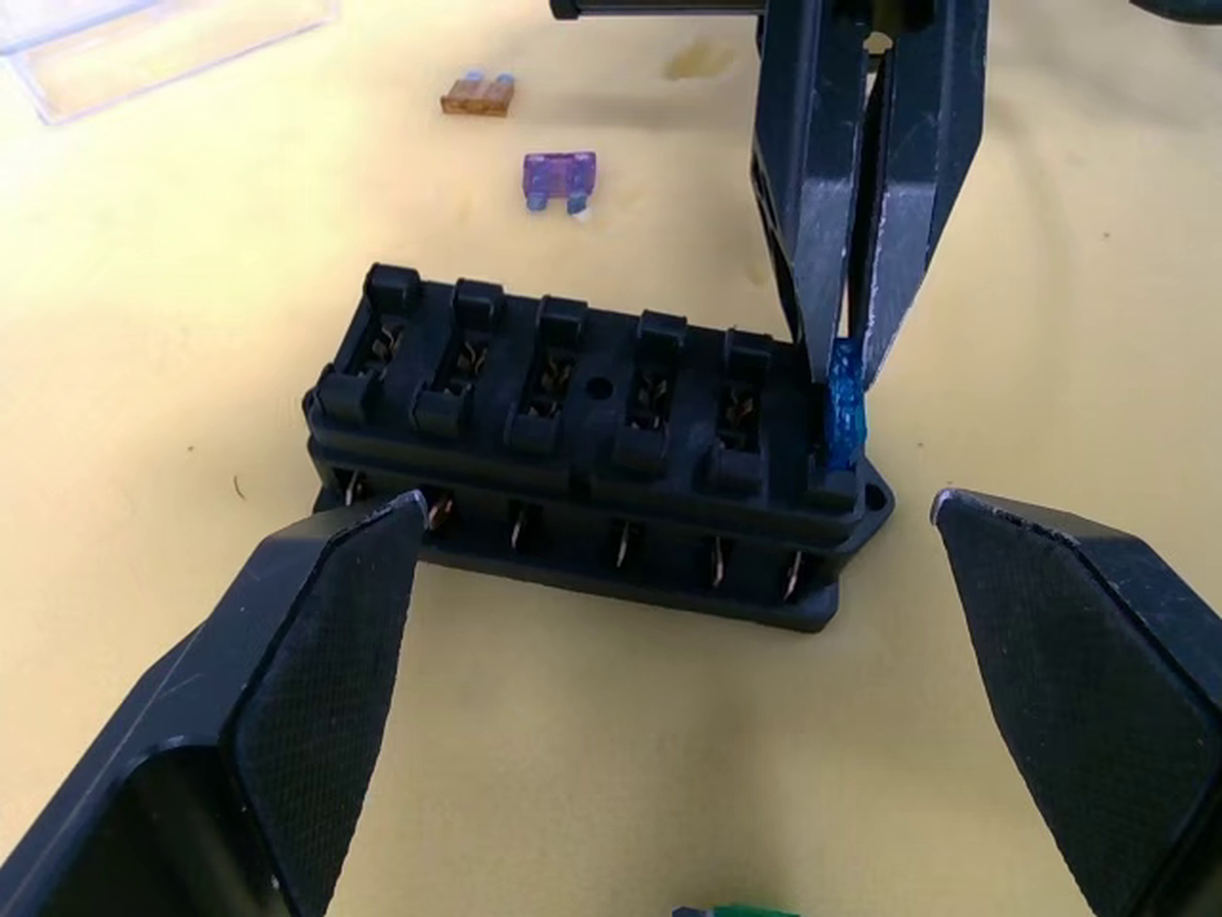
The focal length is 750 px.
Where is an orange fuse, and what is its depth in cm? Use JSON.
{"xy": [478, 90], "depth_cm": 21.6}
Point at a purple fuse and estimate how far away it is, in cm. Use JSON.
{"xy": [558, 180], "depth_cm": 19.3}
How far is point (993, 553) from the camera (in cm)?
8.9
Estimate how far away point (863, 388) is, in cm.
12.1
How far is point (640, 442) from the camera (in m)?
0.119
